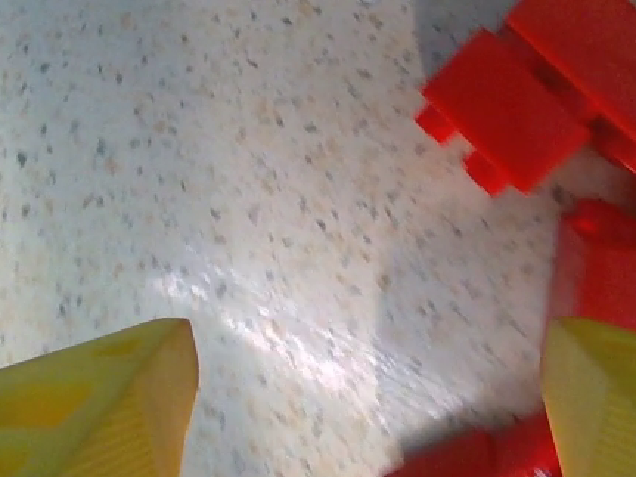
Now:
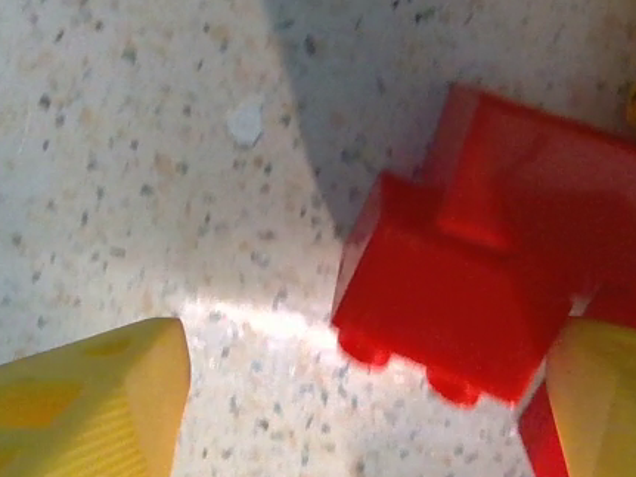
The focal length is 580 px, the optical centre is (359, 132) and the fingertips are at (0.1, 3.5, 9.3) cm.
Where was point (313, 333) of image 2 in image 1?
[379, 160]
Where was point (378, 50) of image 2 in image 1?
out of view
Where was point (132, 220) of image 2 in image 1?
[269, 41]
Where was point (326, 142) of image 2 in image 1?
[425, 14]
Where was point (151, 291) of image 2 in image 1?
[268, 98]
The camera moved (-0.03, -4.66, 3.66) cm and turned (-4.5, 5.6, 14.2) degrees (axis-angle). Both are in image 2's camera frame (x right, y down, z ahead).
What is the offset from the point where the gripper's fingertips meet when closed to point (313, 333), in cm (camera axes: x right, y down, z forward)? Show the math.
Same point in image 1: (379, 160)
Lens distortion: small
Without the rotation = (379, 160) rotated by (4.5, -5.6, -14.2) degrees = (323, 116)
Parallax in y = 116 - 333 = -217 px
Pixels from centre = 116 - 132 = -16 px
Depth = (focal length · move down - pixels from centre · move ahead) / parallax = (580 · (-4.66) - (-16) · 3.66) / (-217) = (-2702.8 - (-58.56)) / (-217) = -2644.24 / (-217) = 12.2 cm
Right of the camera = (x - centre x) · depth / focal length = (313 - 359) · 12.2 / 580 = -1.0 cm
Down from the camera = (y - centre y) · depth / focal length = (333 - 132) · 12.2 / 580 = 4.2 cm
Offset = (right, down, depth) - fingertips = (-1.0, 4.2, 12.2) - (0.1, 3.5, 9.3) = (-1.1, 0.7, 2.9) cm
Between the fingers? no
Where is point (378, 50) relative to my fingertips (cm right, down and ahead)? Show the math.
Same point in image 1: out of view, so can't triangulate
Depth ≈ 11.0 cm
Right of the camera = (x - centre x) · depth / focal length = (378 - 359) · 11.0 / 580 = 0.4 cm
Down from the camera = (y - centre y) · depth / focal length = (50 - 132) · 11.0 / 580 = -1.6 cm
Offset = (right, down, depth) - fingertips = (0.4, -1.6, 11.0) - (0.1, 3.5, 9.3) = (0.3, -5.1, 1.7) cm
Between the fingers? no
